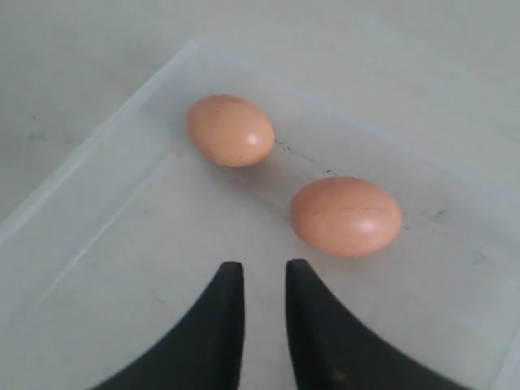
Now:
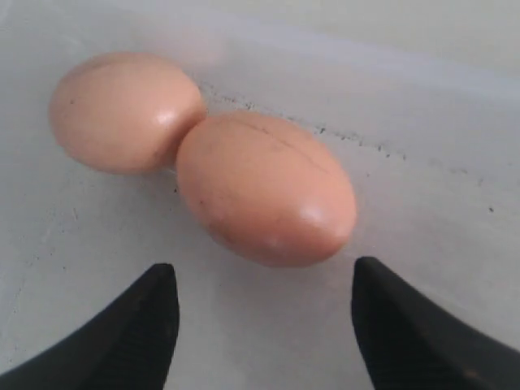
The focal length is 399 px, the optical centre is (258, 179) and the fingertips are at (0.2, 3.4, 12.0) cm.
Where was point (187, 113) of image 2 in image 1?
[268, 147]
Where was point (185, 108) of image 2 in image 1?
[268, 144]
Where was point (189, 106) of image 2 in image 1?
[270, 143]
